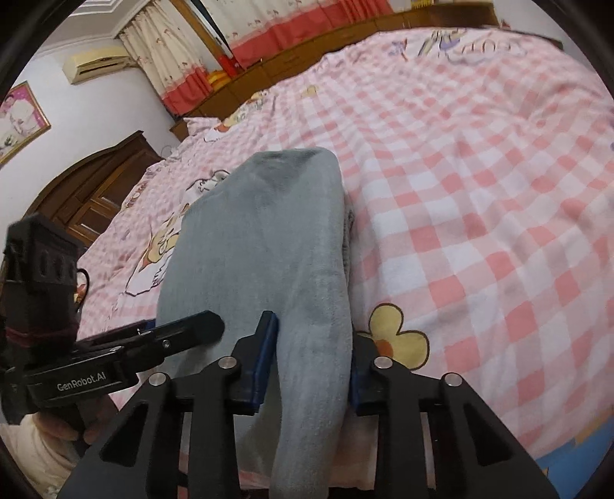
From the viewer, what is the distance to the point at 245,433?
0.098 m

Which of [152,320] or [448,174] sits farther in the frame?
[152,320]

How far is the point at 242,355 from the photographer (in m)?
0.086

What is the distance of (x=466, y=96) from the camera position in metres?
0.190

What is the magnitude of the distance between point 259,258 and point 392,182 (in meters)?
0.107

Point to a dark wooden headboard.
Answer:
(88, 191)

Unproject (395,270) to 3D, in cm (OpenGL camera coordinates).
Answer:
(4.6, -0.6, -11.8)

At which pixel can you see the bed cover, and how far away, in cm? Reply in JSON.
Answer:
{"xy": [479, 191], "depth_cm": 12.8}

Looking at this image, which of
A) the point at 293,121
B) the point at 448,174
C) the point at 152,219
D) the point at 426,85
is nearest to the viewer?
the point at 448,174

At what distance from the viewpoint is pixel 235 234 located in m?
0.163

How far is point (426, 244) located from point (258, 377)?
10.7 cm

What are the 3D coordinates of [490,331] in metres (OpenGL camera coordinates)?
(0.088, -0.035, -0.084)

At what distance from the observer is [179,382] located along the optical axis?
6.8 cm

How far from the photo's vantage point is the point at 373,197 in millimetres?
155

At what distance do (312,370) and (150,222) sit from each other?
0.641 m

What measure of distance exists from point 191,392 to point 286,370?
0.039m

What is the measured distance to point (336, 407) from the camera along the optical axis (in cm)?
7.5

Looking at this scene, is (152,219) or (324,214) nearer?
(324,214)

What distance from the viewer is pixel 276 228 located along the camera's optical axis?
0.488 feet
